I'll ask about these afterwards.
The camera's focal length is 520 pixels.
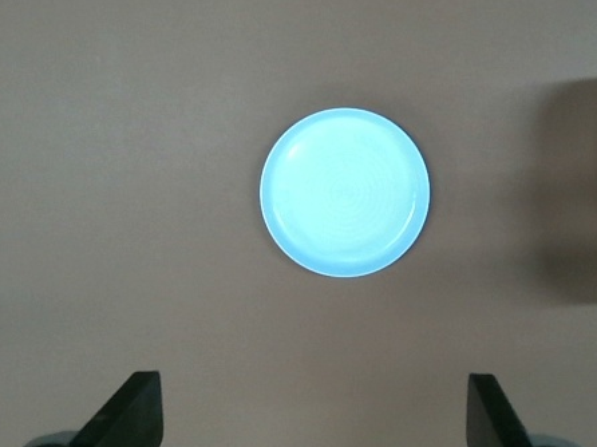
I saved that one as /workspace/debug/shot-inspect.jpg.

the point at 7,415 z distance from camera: 66 cm.
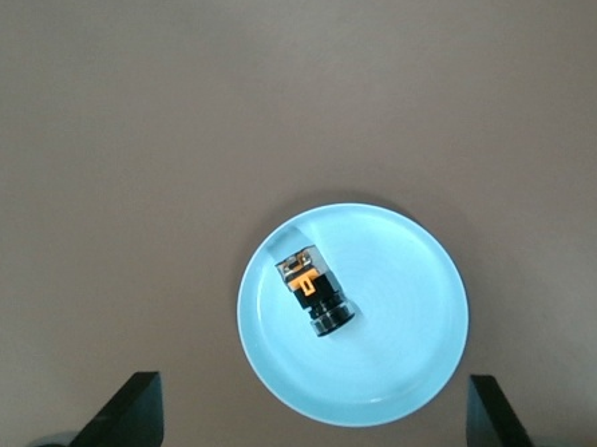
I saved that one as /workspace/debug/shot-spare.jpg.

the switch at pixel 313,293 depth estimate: 40 cm.
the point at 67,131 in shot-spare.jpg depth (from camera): 45 cm.
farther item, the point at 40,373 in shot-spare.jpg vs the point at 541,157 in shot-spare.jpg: The point at 40,373 in shot-spare.jpg.
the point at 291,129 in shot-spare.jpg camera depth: 42 cm.
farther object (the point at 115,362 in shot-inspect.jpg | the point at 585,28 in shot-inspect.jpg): The point at 115,362 in shot-inspect.jpg.
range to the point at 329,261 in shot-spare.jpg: 43 cm.
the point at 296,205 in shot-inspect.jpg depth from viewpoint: 59 cm.
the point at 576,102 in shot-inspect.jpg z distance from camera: 55 cm.
